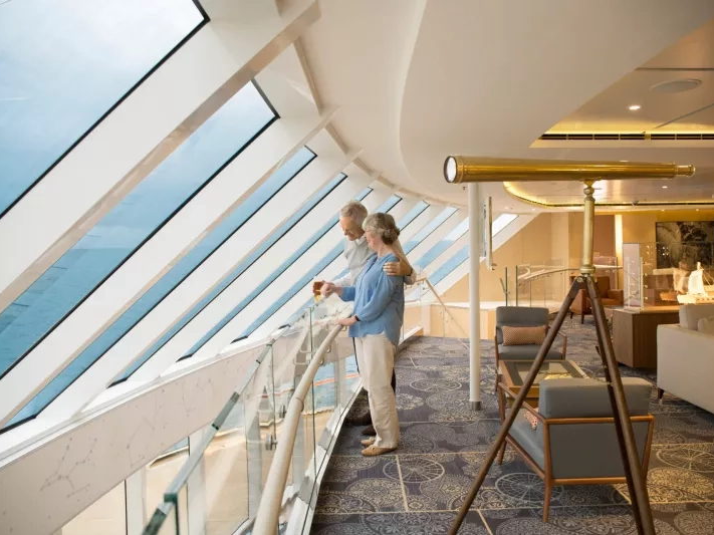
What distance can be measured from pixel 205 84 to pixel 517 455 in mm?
3192

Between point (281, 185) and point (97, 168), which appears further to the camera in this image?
point (281, 185)

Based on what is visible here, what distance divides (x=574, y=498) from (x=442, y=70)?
261 centimetres

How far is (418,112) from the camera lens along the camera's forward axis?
436cm

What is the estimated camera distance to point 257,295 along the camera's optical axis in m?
9.18

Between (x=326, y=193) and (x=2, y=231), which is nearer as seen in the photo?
(x=2, y=231)

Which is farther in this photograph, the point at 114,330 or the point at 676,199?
the point at 676,199

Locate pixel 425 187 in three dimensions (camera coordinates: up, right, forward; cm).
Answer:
(125, 106, 917)

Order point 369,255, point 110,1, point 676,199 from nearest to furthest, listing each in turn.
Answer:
point 110,1 → point 369,255 → point 676,199

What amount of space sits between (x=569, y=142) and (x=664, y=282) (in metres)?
2.75

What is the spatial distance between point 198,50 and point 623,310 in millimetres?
6425

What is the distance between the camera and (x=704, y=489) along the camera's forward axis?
3604 mm

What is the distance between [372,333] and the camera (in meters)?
3.90

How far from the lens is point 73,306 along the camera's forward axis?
513cm

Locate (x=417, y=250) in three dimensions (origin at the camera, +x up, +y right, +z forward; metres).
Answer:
(0.43, 1.53, 14.97)

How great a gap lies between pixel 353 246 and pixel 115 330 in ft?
10.3

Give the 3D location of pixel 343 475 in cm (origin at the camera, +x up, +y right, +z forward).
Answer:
(-135, -8, 385)

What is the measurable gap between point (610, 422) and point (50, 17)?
143 inches

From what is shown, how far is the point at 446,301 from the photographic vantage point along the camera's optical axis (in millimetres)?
17833

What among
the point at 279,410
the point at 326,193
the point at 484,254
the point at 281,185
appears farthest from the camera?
the point at 326,193

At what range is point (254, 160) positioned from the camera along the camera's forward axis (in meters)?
5.14

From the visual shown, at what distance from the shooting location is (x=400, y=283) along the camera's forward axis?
3974 mm

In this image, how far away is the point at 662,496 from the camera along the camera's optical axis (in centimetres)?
351
